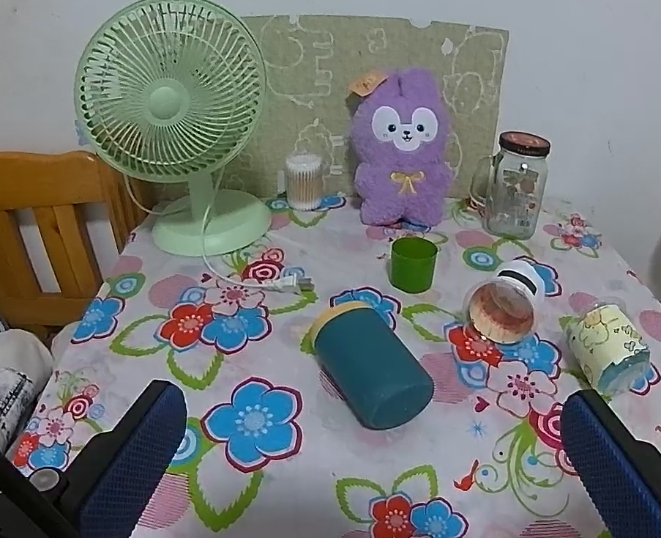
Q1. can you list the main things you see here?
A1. there's a green fan, a tub of cotton swabs, a purple plush toy, a glass jar with a handle, a green cup, a teal container and a couple of other small containers on a table.

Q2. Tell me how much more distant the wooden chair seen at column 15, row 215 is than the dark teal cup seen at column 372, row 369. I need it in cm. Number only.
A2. 34.9

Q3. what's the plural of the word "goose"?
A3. the plural of "goose" is "geese".

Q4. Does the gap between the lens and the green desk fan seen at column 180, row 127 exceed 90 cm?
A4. No

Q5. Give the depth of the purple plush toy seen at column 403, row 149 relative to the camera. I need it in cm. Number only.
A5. 58.3

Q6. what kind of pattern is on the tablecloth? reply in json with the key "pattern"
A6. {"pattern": "floral"}

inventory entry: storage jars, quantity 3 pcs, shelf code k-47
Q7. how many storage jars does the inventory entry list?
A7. the entry lists 3 pcs of storage jars.

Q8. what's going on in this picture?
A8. a gripper is reaching toward a table with a bright cloth, where a fan, a soft toy and several jars and cups are set out.

